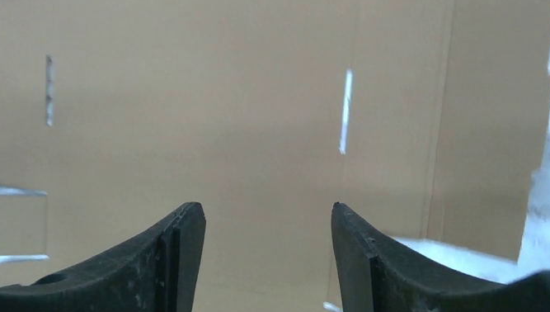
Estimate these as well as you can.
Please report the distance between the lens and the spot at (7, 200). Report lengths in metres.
0.330 metres
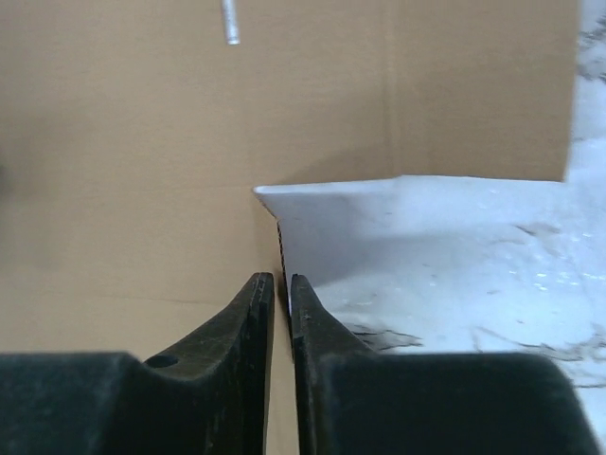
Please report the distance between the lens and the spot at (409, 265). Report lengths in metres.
0.174 metres
